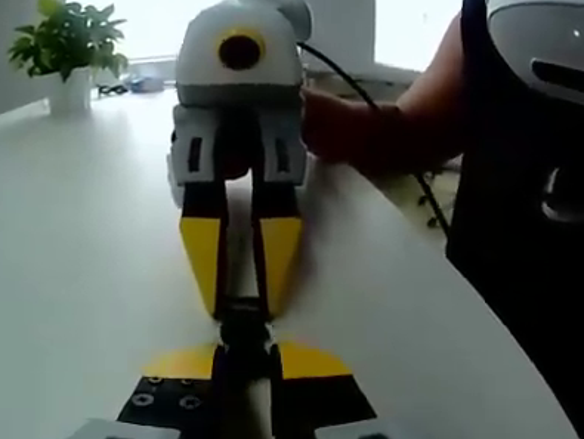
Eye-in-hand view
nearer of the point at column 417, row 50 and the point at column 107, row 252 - The point at column 107, row 252
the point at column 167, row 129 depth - 48 centimetres
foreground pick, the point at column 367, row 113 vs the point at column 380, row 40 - The point at column 367, row 113
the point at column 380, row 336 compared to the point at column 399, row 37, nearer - The point at column 380, row 336
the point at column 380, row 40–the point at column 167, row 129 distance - 230 centimetres
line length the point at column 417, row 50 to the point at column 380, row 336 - 279 centimetres
